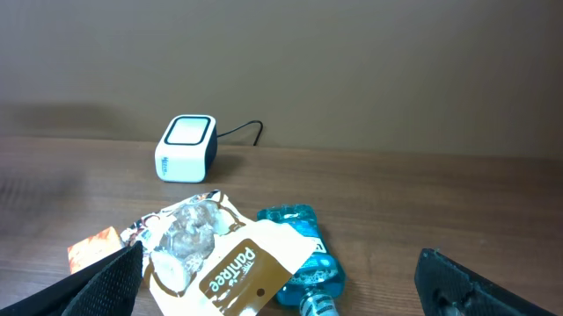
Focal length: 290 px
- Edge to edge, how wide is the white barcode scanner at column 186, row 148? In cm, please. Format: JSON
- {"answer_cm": 10.5}
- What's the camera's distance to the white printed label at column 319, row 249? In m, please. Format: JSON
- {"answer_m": 0.304}
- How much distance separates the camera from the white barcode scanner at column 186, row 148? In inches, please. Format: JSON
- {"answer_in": 19.0}
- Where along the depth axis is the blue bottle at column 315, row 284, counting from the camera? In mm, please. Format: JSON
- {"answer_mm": 270}
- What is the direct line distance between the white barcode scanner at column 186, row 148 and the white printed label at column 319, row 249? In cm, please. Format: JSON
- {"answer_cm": 29.1}
